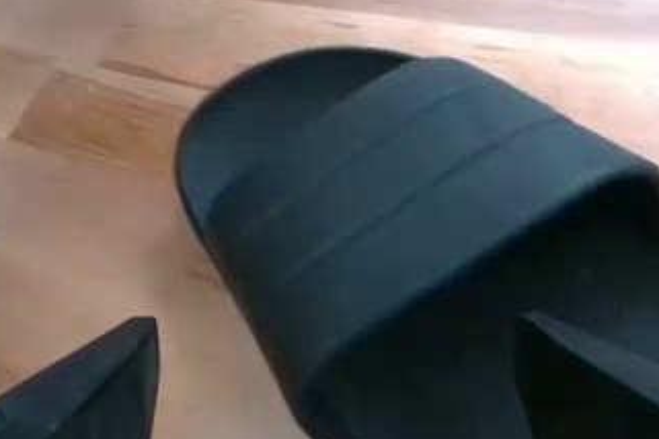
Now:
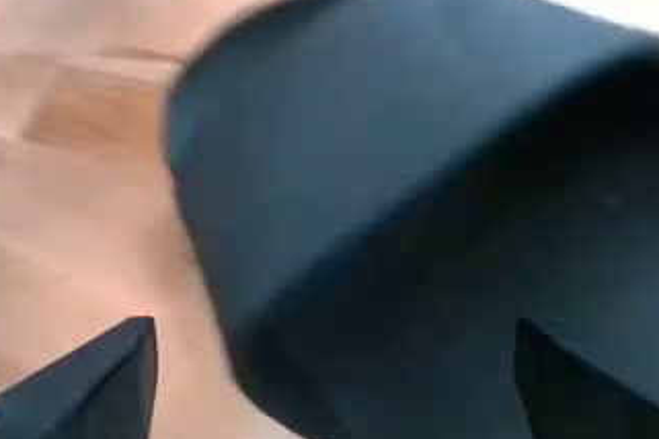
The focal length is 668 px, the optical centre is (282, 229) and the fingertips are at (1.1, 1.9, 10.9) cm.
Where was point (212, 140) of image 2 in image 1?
[258, 197]
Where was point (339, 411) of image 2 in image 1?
[358, 433]
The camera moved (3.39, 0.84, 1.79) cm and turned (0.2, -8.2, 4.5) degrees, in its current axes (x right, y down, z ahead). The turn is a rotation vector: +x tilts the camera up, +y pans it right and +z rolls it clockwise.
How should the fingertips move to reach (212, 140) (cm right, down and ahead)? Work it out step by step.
Same point in image 1: (258, 197)
Lens distortion: small
Corrected for the turn = (258, 197) rotated by (-0.2, 8.2, -4.5) degrees = (351, 197)
Shift in x = 351 - 212 = 139 px
Pixels from centre = 351 - 282 = 69 px
Depth = (focal length · move right - pixels from centre · move ahead) / shift = (668 · 3.39 - 69 · 1.79) / 139 = (2264.52 - 123.51) / 139 = 2141.01 / 139 = 15.4 cm
Right of the camera = (x - centre x) · depth / focal length = (212 - 282) · 15.4 / 668 = -1.6 cm
Down from the camera = (y - centre y) · depth / focal length = (140 - 229) · 15.4 / 668 = -2.1 cm
From the fingertips = (right, down, depth) - fingertips = (-1.6, -2.1, 15.4) - (1.1, 1.9, 10.9) = (-2.7, -4.0, 4.5) cm
Between the fingers? no
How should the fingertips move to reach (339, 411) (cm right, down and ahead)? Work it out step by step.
Same point in image 1: (358, 433)
Lens distortion: small
Corrected for the turn = (358, 433) rotated by (-0.2, 8.2, -4.5) degrees = (474, 431)
Shift in x = 474 - 339 = 135 px
Pixels from centre = 474 - 282 = 192 px
Depth = (focal length · move right - pixels from centre · move ahead) / shift = (668 · 3.39 - 192 · 1.79) / 135 = (2264.52 - 343.68) / 135 = 1920.84 / 135 = 14.2 cm
Right of the camera = (x - centre x) · depth / focal length = (339 - 282) · 14.2 / 668 = 1.2 cm
Down from the camera = (y - centre y) · depth / focal length = (411 - 229) · 14.2 / 668 = 3.9 cm
From the fingertips = (right, down, depth) - fingertips = (1.2, 3.9, 14.2) - (1.1, 1.9, 10.9) = (0.1, 2.0, 3.3) cm
Between the fingers? no
